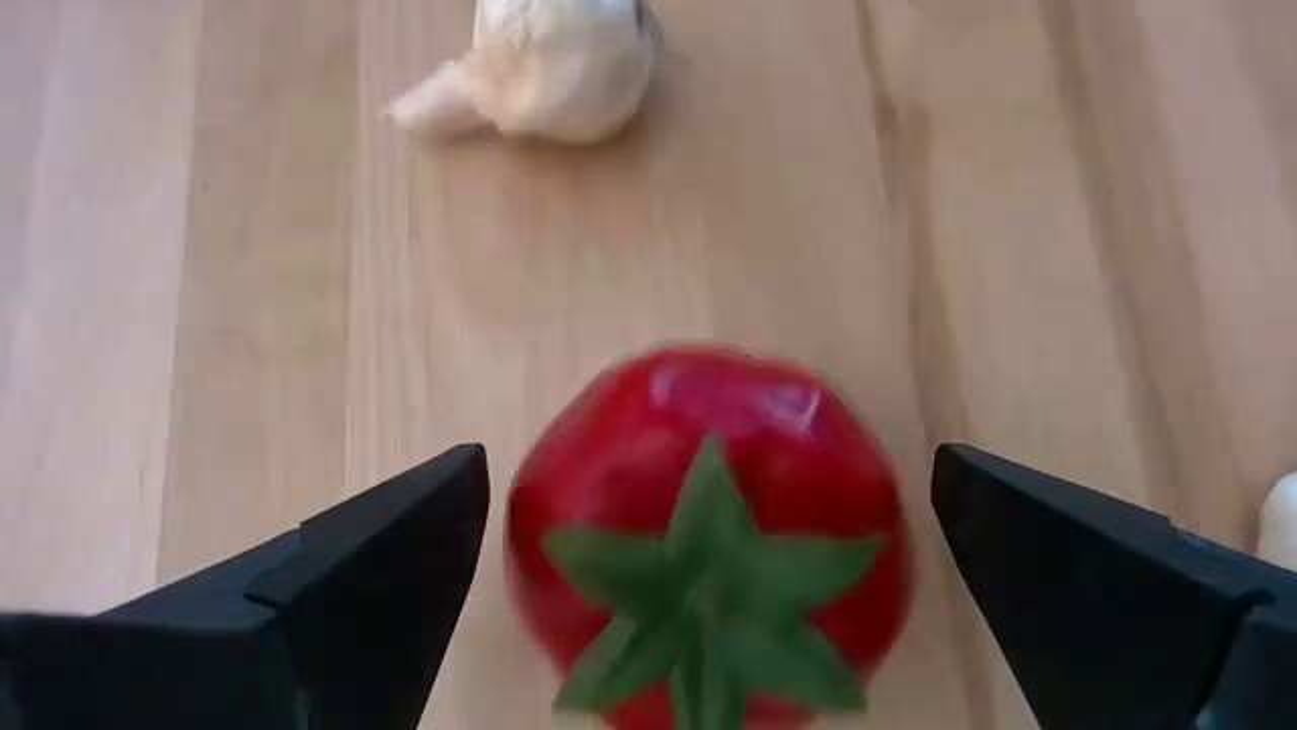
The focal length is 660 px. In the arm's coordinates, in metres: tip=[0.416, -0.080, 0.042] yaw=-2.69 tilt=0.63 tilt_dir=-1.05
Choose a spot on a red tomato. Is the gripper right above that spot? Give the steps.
Red tomato: at (706, 532)
Where the gripper would land: (714, 485)
Offset right in the picture ≈ -0.002 m
Offset up in the picture ≈ -0.009 m
Picture right, in the arm's axes = (cos(yaw), sin(yaw)) = (cos(-2.69), sin(-2.69)) = (-0.900, -0.436)
Picture up, in the arm's axes = (-sin(yaw), cos(yaw)) = (0.436, -0.900)
Move = offset right · picture right + offset up · picture up = -0.002 · (-0.900, -0.436) + (-0.009) · (0.436, -0.900) = (-0.002, 0.009) m
Target = tip + move = (0.416, -0.080) + (-0.002, 0.009) = (0.414, -0.071) m
Length of the move = √((-0.002)² + 0.009²) = 0.009 m
Lined up (within 0.02 m)? 0.009 < 0.02, so yes
